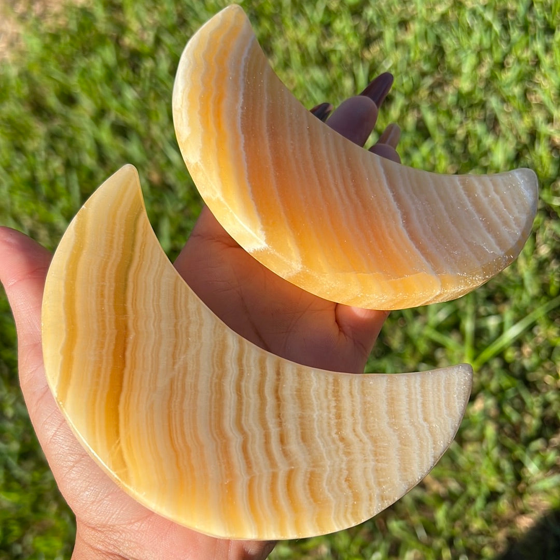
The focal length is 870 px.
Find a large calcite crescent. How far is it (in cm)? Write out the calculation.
Location: (221, 394)
Edges: (46, 293), (399, 495)
Apparent size = √((399 − 46)² + (495 − 293)²) = 407 px
True size ≈ 12.5 cm
Depth = focal length × true size ÷ apparent size = 870 × 12.5 ÷ 407 = 26.7 cm
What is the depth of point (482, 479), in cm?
32.7
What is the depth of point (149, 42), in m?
0.39
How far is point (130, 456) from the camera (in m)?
0.26
